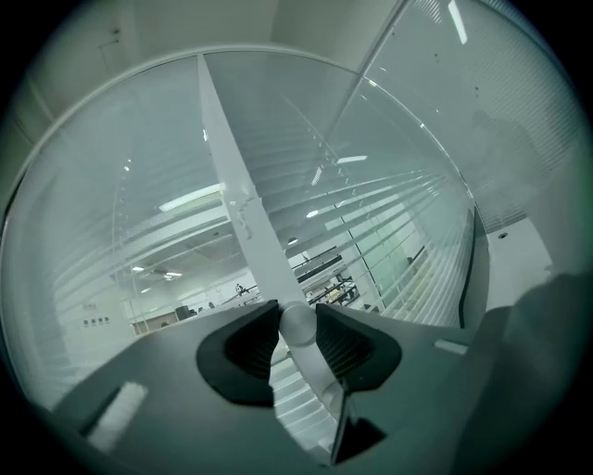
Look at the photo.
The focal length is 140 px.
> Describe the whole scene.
A wide fisheye view shows a gripper with two black fingers in front of a window covered by pale horizontal blinds. A pale bar runs diagonally down towards the fingers, and a room with ceiling lights and assorted items can be seen between the slats. The whole picture has a muted grey-green tint, with dark corners around the lens edge.
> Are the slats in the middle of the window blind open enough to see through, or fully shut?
Open enough to see through
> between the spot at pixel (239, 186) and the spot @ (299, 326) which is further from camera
the spot at pixel (239, 186)
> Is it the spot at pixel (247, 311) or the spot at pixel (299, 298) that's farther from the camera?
the spot at pixel (299, 298)
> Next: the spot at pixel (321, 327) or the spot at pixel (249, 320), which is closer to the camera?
the spot at pixel (249, 320)
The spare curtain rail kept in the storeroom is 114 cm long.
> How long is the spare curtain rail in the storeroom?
The spare curtain rail in the storeroom is 114 cm long.
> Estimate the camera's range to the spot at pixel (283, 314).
10.0 centimetres
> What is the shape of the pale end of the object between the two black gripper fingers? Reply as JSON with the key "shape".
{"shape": "round"}
